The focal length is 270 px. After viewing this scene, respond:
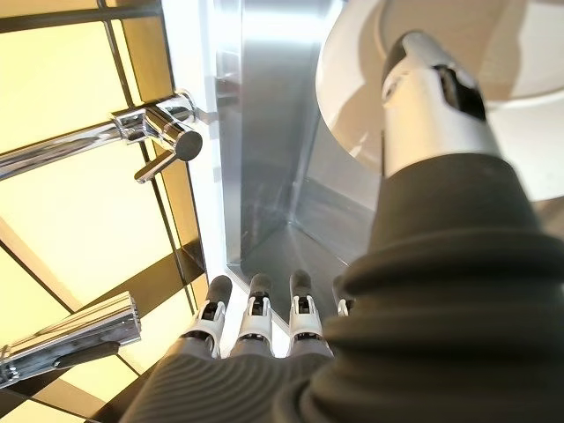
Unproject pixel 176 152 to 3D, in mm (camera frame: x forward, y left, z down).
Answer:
(339, 130, -81)

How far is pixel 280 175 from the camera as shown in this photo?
56.1 centimetres

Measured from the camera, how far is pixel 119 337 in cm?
22.1

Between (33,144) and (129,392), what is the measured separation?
0.872 m

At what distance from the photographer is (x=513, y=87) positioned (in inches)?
5.82

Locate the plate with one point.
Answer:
(352, 98)

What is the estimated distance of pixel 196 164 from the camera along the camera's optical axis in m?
0.481

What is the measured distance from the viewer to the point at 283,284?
635mm

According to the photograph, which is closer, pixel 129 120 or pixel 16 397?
pixel 129 120

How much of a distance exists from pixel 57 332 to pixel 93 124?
295mm

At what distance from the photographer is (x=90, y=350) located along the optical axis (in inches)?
8.54

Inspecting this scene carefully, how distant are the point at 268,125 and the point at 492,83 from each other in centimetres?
32.7

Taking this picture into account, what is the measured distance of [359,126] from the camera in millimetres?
176

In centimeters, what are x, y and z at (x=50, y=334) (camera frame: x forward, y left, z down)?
(21.3, 18.1, 9.2)

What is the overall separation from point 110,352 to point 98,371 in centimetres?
64.4

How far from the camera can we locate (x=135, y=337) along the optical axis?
0.224 metres
